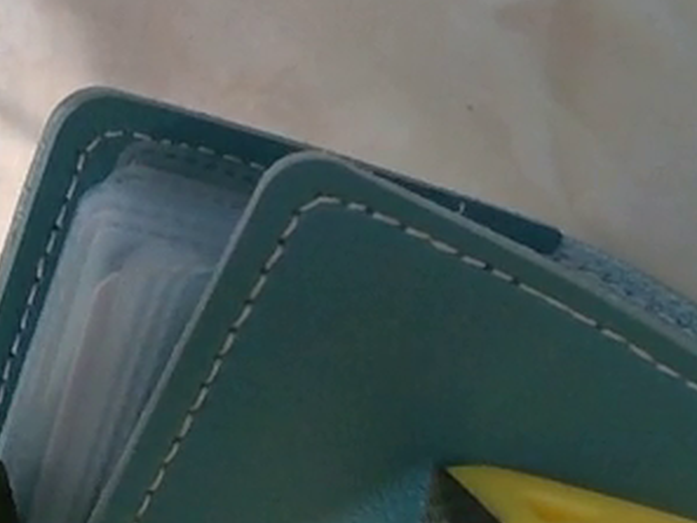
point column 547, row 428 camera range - 88 mm
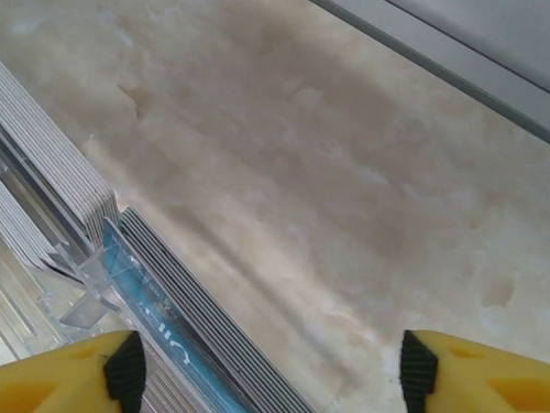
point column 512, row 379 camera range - 71 mm
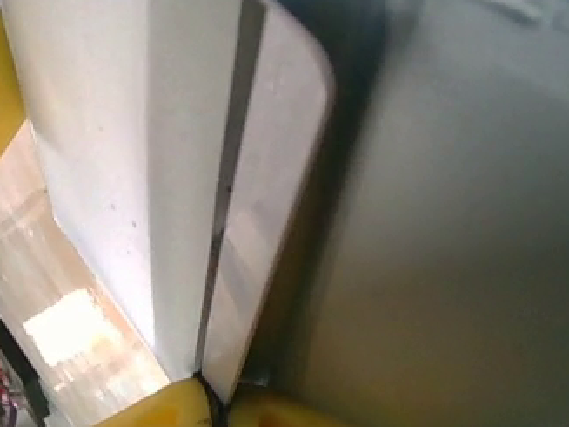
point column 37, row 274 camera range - 247 mm
